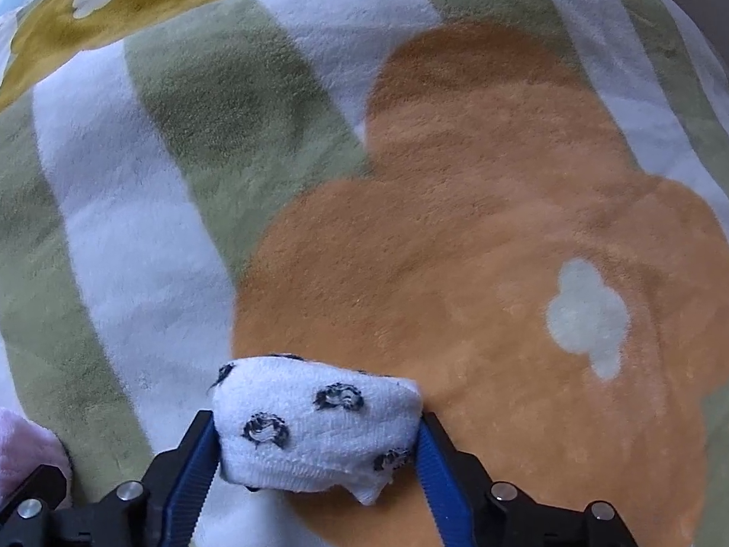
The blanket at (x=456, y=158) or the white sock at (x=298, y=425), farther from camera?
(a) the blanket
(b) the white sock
(a) the blanket
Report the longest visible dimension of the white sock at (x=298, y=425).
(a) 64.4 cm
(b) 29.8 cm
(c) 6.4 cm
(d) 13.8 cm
(c) 6.4 cm
